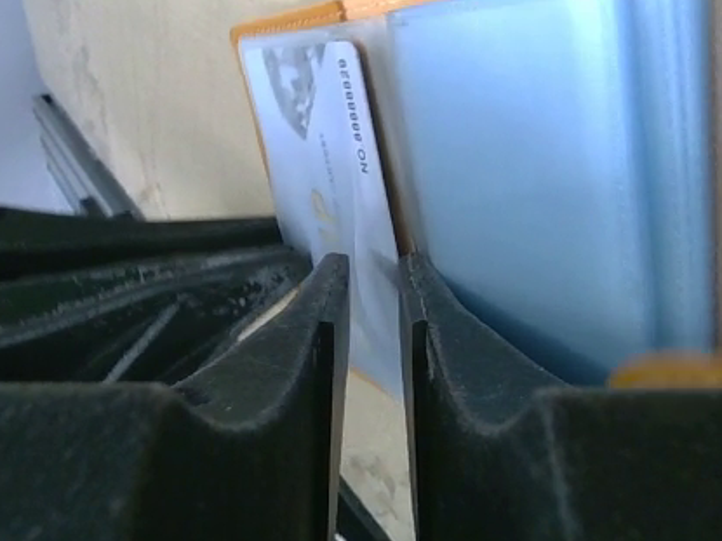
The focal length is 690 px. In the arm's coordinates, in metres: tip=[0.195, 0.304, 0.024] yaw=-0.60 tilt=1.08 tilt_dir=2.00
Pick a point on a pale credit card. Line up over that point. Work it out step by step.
Pale credit card: at (307, 86)
Where the gripper would land: (391, 262)
Offset right in the image ≈ -0.033 m
Offset up in the image ≈ 0.033 m
Image right, in the arm's axes = (cos(yaw), sin(yaw)) = (cos(-0.60), sin(-0.60)) = (0.825, -0.565)
Image up, in the arm's axes = (-sin(yaw), cos(yaw)) = (0.565, 0.825)
Move = offset right · image right + offset up · image up = -0.033 · (0.825, -0.565) + 0.033 · (0.565, 0.825) = (-0.009, 0.046) m
New position = tip + move = (0.195, 0.304) + (-0.009, 0.046) = (0.186, 0.350) m
Length of the move = √((-0.009)² + 0.046²) = 0.047 m
Lined up before moving (within 0.02 m)? 0.047 ≥ 0.02, so no
